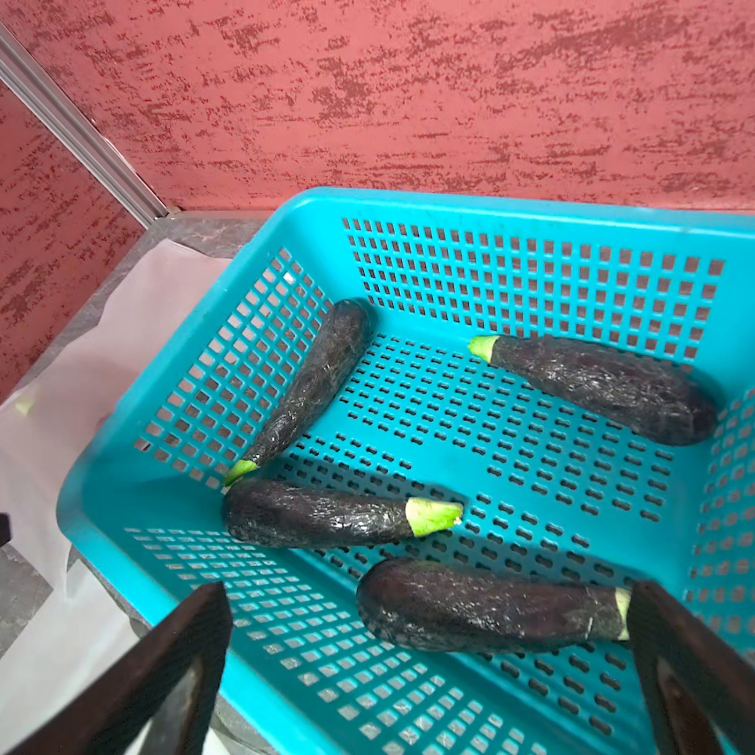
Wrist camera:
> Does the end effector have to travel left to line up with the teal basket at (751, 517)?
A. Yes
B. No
B
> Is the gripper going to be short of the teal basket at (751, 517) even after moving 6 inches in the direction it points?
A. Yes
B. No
B
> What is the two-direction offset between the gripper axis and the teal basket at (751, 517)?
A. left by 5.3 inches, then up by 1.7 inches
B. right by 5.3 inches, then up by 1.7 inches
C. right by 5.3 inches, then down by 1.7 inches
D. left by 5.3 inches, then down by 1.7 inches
C
